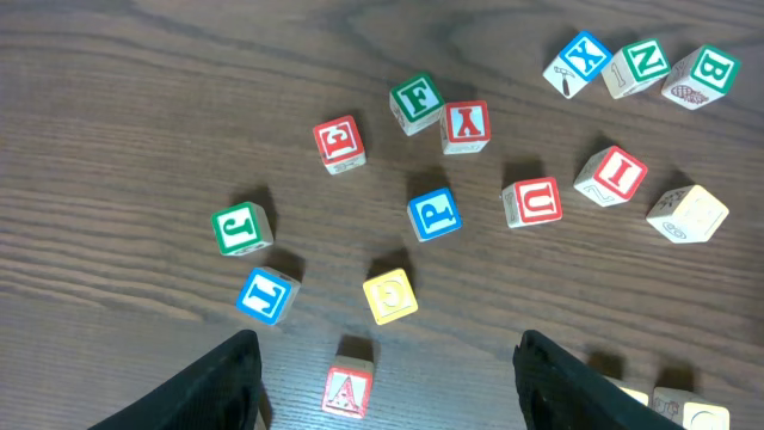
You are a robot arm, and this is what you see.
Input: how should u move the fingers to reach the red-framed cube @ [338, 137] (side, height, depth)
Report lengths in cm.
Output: 3.2 to the left, 0.1 up, 20.0 forward
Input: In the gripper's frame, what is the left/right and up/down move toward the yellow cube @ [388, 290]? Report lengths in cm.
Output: 0.3 to the right, 8.9 down
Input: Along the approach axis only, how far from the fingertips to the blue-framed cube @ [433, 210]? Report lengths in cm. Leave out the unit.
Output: 17.2
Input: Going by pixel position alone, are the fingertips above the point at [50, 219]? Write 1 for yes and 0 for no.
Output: 0
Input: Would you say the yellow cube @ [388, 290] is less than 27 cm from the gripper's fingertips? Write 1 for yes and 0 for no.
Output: 1
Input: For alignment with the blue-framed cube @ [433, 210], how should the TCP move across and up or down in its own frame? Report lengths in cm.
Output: 3.4 to the right, 4.3 down
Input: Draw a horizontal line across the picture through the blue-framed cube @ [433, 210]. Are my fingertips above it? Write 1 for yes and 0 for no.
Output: 0
